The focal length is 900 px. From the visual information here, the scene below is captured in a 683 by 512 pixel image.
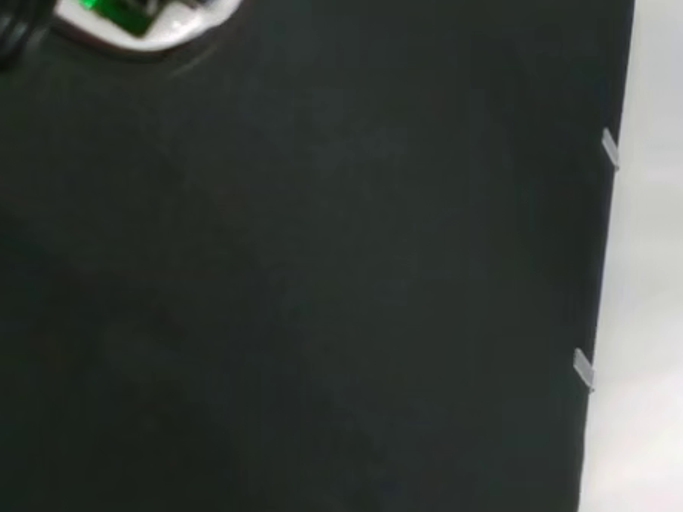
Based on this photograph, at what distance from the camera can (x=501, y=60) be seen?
727 mm

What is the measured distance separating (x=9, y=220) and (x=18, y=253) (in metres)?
0.013

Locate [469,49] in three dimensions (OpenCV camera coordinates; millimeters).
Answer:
(96, -154, 682)

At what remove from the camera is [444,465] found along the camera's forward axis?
1.906ft

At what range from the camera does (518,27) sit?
30.16 inches

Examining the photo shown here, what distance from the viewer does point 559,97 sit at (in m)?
0.823

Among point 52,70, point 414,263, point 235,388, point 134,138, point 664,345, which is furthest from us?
point 664,345

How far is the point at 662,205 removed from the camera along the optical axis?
870 millimetres

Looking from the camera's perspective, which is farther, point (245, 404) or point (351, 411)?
point (351, 411)

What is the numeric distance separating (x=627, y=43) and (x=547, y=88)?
263 millimetres

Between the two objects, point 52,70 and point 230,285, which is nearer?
point 52,70

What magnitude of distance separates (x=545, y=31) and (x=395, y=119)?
0.296m

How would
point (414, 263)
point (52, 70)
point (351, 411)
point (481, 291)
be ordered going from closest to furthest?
point (52, 70)
point (351, 411)
point (414, 263)
point (481, 291)

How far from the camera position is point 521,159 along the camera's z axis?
74.1cm

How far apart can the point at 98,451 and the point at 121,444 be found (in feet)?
0.038

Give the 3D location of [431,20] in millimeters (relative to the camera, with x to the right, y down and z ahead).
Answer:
(62, -165, 635)

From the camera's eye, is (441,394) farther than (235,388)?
Yes

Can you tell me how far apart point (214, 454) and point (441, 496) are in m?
0.211

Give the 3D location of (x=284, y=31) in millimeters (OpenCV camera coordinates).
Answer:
(-31, -122, 491)

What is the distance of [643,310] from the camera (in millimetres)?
819

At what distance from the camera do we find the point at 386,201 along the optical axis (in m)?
0.559

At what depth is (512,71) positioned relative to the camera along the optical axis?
744 millimetres

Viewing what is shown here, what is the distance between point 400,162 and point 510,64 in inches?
8.45
